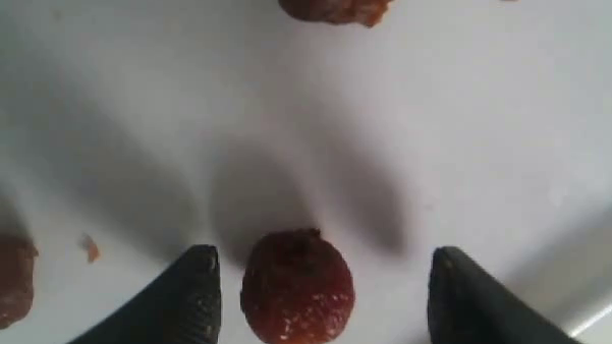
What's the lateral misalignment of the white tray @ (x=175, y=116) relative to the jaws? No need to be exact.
left 4 cm
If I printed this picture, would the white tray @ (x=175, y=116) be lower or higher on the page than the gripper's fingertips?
higher
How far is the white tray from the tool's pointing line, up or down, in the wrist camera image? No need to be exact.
up 3 cm
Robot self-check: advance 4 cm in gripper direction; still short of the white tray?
no
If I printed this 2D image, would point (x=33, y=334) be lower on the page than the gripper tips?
yes
